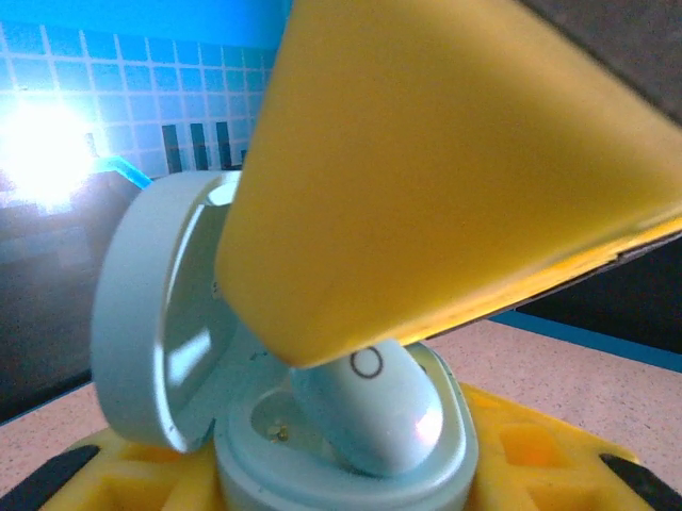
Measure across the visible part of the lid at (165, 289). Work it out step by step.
Real span ≈ 3.4 cm
Opposite edges: (158, 444), (171, 175)
Span in the image = √((171 - 158)² + (444 - 175)²) = 269 px
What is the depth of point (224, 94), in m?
0.613
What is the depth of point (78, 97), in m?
0.466
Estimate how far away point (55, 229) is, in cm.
47.2
